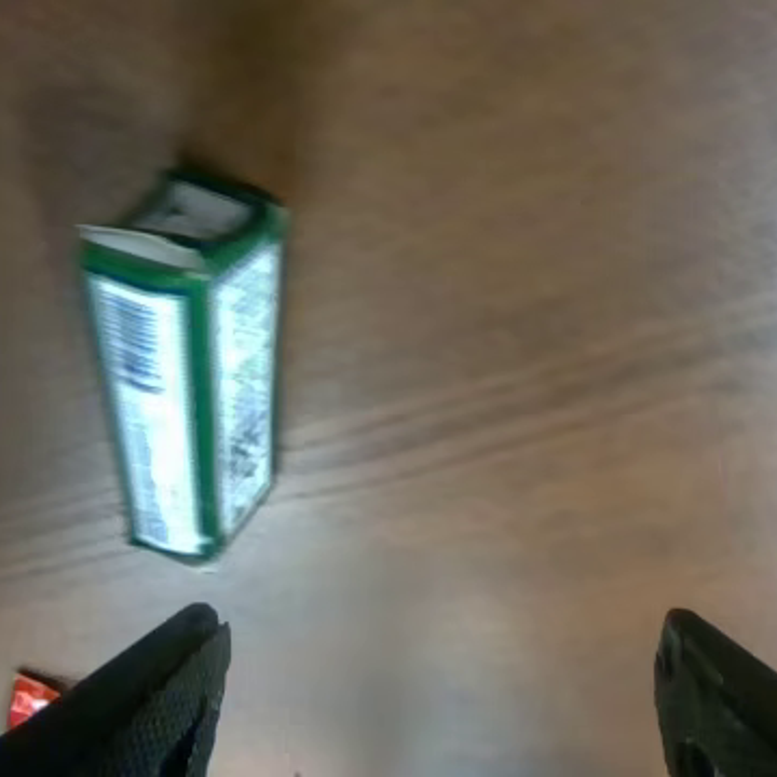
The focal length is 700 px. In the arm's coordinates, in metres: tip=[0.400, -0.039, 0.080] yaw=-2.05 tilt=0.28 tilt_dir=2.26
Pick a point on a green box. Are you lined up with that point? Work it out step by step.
Green box: at (180, 266)
Where the gripper would land: (481, 300)
Offset right in the picture ≈ -0.053 m
Offset up in the picture ≈ 0.023 m
Picture right, in the arm's axes = (cos(yaw), sin(yaw)) = (cos(-2.05), sin(-2.05)) = (-0.461, -0.887)
Picture up, in the arm's axes = (-sin(yaw), cos(yaw)) = (0.887, -0.461)
Move = offset right × picture right + offset up × picture up = -0.053 × (-0.461, -0.887) + 0.023 × (0.887, -0.461) = (0.045, 0.036) m
Goal = tip + move = (0.400, -0.039) + (0.045, 0.036) = (0.445, -0.003) m
Distance to move = √(0.045² + 0.036²) = 0.058 m
Lined up (within 0.02 m)? 0.058 ≥ 0.02, so no
